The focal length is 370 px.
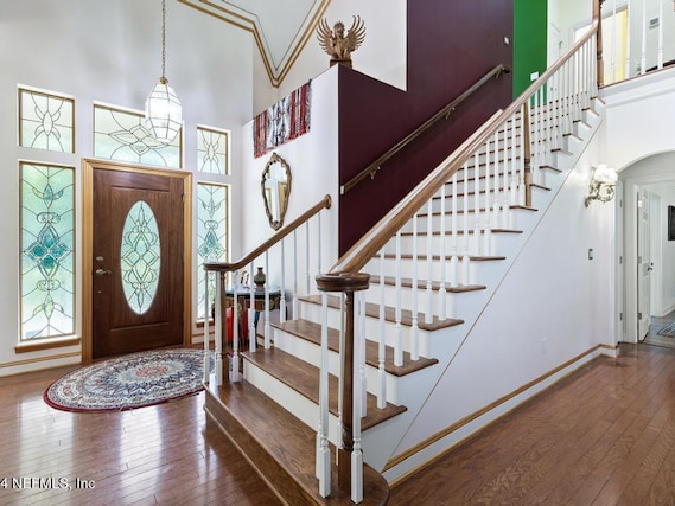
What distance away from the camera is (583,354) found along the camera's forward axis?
3.61m

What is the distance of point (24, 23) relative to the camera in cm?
349

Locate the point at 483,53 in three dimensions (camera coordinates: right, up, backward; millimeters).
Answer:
(1767, 2415, -4433)

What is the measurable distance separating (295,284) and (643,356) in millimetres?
3779

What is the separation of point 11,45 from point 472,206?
4.49 meters

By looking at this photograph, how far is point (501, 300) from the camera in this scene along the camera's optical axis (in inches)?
99.7

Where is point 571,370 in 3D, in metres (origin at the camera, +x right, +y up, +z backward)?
(2.18, -1.09, -3.40)

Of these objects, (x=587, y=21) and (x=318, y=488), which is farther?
(x=587, y=21)

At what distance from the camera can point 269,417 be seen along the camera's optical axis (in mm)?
2167

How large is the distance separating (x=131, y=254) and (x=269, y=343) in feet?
7.59

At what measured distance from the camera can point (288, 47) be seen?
206 inches

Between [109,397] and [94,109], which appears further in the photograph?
[94,109]

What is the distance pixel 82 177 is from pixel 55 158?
272 millimetres

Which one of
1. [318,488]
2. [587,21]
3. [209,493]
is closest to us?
[318,488]

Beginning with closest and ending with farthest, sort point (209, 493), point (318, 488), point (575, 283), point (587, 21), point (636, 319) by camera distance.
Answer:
point (318, 488) → point (209, 493) → point (575, 283) → point (636, 319) → point (587, 21)

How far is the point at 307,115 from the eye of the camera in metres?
3.38

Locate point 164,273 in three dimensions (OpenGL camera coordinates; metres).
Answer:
(-2.02, -0.23, -4.32)

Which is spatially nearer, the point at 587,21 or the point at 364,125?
the point at 364,125

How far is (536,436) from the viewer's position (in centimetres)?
229

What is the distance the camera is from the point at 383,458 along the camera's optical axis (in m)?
1.82

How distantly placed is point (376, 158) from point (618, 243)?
305 centimetres

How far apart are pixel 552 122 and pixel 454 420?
2.88m

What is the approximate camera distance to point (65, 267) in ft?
12.3
